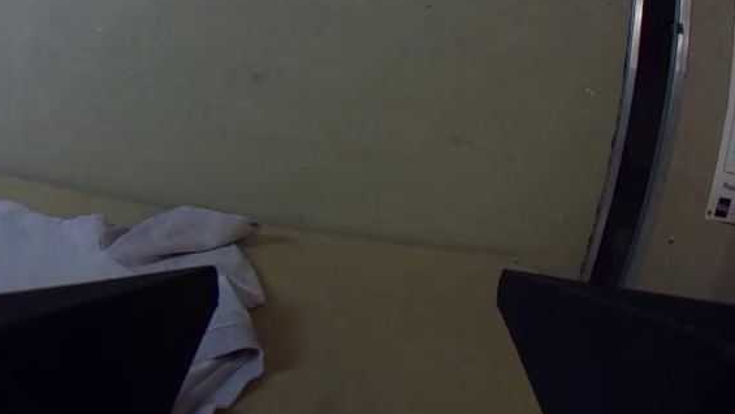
Operator: I want to know how far point 273,141 is from the camera. Round it.
Robot: About 55 centimeters.
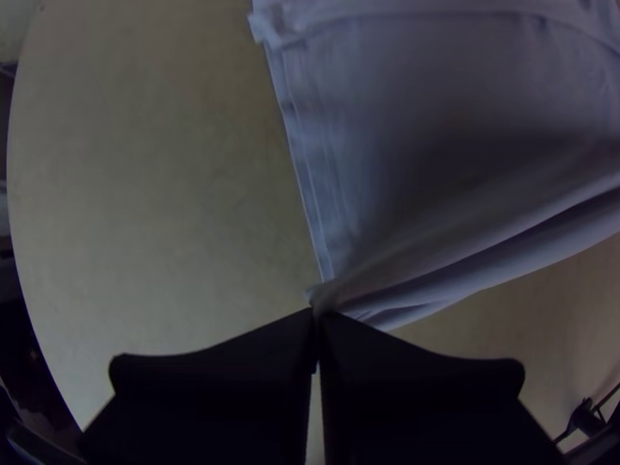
Operator: I want to know how far point 259,268 is from the camera. Round it.
Robot: About 20 centimeters.
